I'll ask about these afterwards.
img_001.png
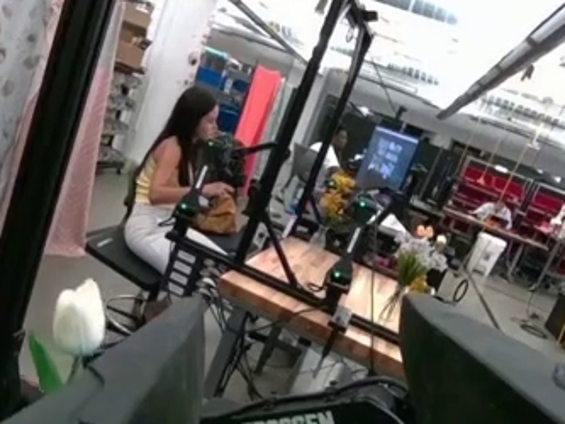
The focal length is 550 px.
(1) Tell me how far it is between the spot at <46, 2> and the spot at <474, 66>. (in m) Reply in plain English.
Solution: As the crow flies, the spot at <46, 2> to the spot at <474, 66> is 4.06 metres.
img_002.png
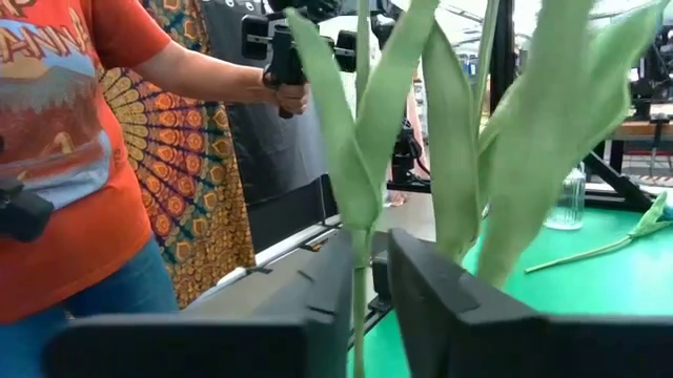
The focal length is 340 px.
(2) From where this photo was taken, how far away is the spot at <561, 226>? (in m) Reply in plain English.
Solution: From the viewpoint of this photo, the spot at <561, 226> is 0.55 metres away.
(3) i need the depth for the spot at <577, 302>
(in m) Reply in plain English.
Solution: The range from the camera to the spot at <577, 302> is 0.37 metres.
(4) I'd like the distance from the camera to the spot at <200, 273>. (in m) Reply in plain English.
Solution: The camera sees the spot at <200, 273> at a depth of 2.08 metres.
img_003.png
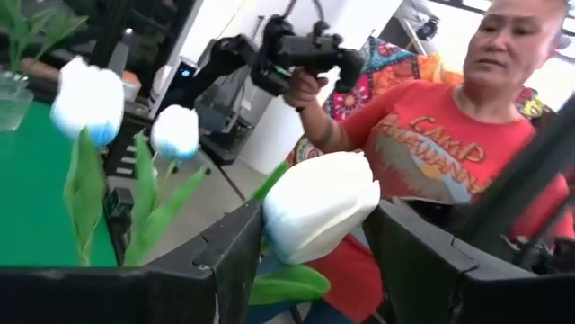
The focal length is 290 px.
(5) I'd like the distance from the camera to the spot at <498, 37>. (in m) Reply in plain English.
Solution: Seen from the camera, the spot at <498, 37> lies at a depth of 0.56 metres.
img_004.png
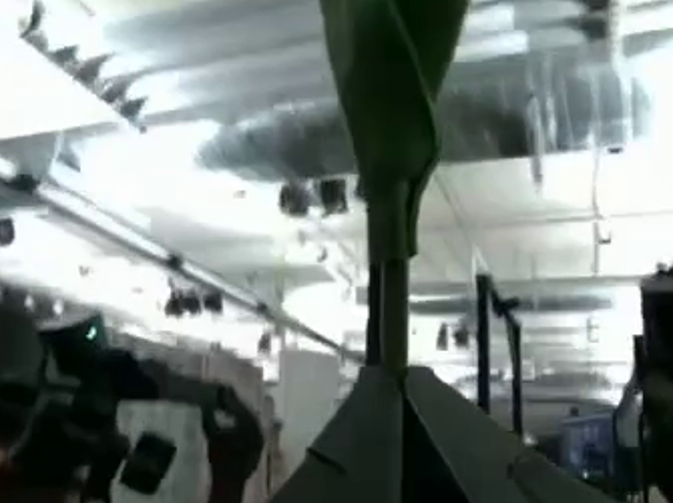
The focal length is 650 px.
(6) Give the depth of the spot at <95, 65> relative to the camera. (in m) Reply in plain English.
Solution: Looking through the camera, the spot at <95, 65> is about 2.80 metres away.
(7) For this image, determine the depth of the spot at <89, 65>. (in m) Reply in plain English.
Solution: The spot at <89, 65> sits 2.80 metres from the camera.
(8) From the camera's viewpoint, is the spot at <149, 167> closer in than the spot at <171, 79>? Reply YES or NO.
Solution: NO
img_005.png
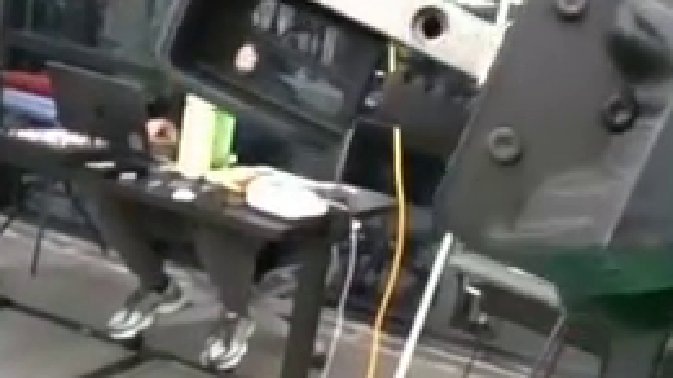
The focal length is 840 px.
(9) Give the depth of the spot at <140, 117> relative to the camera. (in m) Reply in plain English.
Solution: Judging by eye, the spot at <140, 117> is 2.82 metres from the camera.
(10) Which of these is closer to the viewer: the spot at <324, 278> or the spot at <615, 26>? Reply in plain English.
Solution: Of the two, the spot at <324, 278> and the spot at <615, 26>, the one nearest the camera is the spot at <615, 26>.
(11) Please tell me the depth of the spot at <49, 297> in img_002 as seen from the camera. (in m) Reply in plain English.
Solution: The spot at <49, 297> in img_002 is at a depth of 0.50 metres.
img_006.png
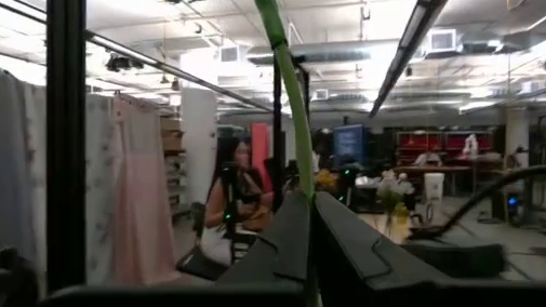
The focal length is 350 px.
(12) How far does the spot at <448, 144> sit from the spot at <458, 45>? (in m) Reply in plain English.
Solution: The real-world distance between the spot at <458, 45> and the spot at <448, 144> is approximately 1.56 metres.
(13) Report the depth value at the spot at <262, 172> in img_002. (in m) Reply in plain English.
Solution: The distance from the camera to the spot at <262, 172> in img_002 is 2.50 metres.
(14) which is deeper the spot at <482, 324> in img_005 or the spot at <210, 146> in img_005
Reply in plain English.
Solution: As for the spot at <482, 324> in img_005 and the spot at <210, 146> in img_005, the farther away is the spot at <210, 146> in img_005.
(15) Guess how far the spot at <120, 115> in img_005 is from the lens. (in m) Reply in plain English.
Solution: In camera coordinates, the spot at <120, 115> in img_005 has a depth of 2.85 metres.
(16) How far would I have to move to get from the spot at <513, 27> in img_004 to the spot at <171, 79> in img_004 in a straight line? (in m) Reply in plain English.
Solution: The vector from the spot at <513, 27> in img_004 to the spot at <171, 79> in img_004 has a length of 1.45 metres.
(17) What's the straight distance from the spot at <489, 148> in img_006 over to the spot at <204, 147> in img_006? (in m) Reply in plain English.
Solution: In the real scene, the spot at <489, 148> in img_006 and the spot at <204, 147> in img_006 are separated by 4.52 metres, point to point.
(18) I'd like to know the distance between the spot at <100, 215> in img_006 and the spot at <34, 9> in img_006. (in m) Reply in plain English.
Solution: Straight-line distance, the spot at <100, 215> in img_006 to the spot at <34, 9> in img_006: 1.78 metres.
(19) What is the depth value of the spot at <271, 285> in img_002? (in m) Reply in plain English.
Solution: The depth at the spot at <271, 285> in img_002 is 2.08 metres.
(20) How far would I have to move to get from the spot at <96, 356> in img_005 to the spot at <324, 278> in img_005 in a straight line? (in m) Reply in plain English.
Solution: The estimated distance from the spot at <324, 278> in img_005 to the spot at <96, 356> in img_005 is 1.24 metres.
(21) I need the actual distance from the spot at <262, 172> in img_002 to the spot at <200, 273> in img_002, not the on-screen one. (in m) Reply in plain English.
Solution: From the spot at <262, 172> in img_002 to the spot at <200, 273> in img_002 it is 0.81 metres.
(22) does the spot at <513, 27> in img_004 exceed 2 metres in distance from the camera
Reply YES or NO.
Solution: YES
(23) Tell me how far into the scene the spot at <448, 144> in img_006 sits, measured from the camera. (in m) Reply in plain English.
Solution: The spot at <448, 144> in img_006 sits 5.62 metres from the camera.
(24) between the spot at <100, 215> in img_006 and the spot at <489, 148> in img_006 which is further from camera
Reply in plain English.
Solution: When the spot at <100, 215> in img_006 and the spot at <489, 148> in img_006 are compared by camera distance, the farther is the spot at <489, 148> in img_006.
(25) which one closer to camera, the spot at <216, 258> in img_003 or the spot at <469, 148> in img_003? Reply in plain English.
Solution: Of the spot at <216, 258> in img_003 and the spot at <469, 148> in img_003, the lower depth value goes to the spot at <216, 258> in img_003.
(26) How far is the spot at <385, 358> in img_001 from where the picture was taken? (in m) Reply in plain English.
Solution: The camera sees the spot at <385, 358> in img_001 at a depth of 1.73 metres.
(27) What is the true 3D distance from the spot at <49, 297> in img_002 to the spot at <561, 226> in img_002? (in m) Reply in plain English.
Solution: The vector from the spot at <49, 297> in img_002 to the spot at <561, 226> in img_002 has a length of 0.80 metres.
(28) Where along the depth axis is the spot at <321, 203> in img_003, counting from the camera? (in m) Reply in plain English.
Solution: Looking through the camera, the spot at <321, 203> in img_003 is about 0.10 metres away.
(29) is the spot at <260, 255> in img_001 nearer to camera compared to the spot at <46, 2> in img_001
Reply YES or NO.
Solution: YES
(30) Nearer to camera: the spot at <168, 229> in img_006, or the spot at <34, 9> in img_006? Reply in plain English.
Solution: Of the spot at <168, 229> in img_006 and the spot at <34, 9> in img_006, the lower depth value goes to the spot at <34, 9> in img_006.
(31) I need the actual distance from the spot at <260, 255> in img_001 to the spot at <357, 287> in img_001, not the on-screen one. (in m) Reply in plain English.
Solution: Measured point to point, the spot at <260, 255> in img_001 and the spot at <357, 287> in img_001 are 0.43 metres apart.
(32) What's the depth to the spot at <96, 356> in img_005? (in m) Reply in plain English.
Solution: Along the camera's viewing axis, the spot at <96, 356> in img_005 is 3.48 metres out.
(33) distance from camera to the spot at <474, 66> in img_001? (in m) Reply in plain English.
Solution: The camera sees the spot at <474, 66> in img_001 at a depth of 5.47 metres.
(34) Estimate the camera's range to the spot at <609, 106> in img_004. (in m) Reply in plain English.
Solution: Measured from the camera, the spot at <609, 106> in img_004 is 2.86 metres away.
